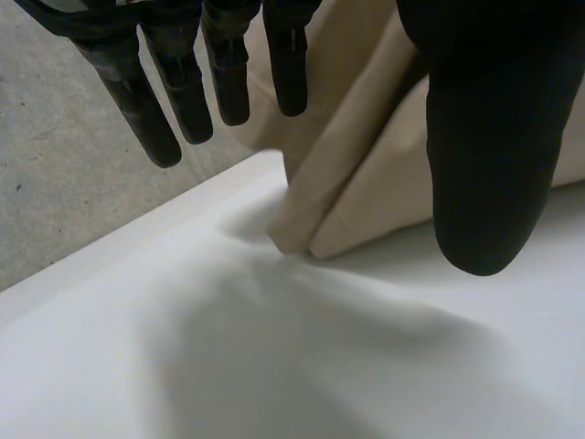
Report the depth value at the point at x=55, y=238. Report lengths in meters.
0.453 meters
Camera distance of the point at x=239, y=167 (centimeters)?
54.0 centimeters
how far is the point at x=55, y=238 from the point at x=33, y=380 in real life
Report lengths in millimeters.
305 millimeters
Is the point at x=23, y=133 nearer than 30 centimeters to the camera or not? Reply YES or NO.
NO
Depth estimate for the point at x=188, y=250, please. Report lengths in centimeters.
29.9 centimeters
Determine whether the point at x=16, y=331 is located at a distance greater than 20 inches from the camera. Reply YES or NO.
NO
